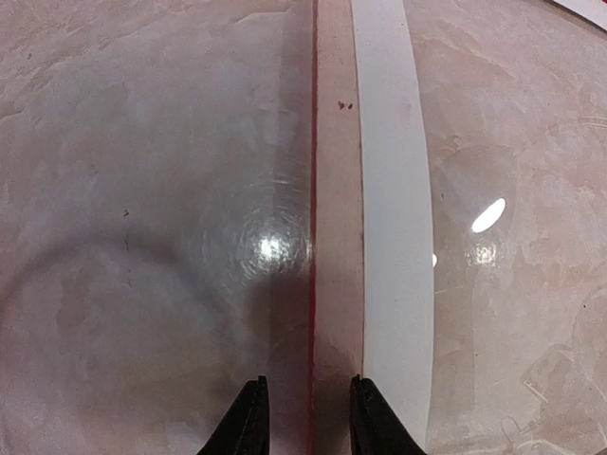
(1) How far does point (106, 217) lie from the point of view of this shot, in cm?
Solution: 12.0 cm
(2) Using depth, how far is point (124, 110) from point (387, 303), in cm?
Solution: 13.7 cm
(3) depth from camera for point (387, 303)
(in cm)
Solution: 12.0 cm
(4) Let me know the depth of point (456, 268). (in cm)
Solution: 12.5 cm
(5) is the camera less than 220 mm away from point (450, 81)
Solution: yes
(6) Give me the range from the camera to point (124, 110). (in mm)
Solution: 128 mm
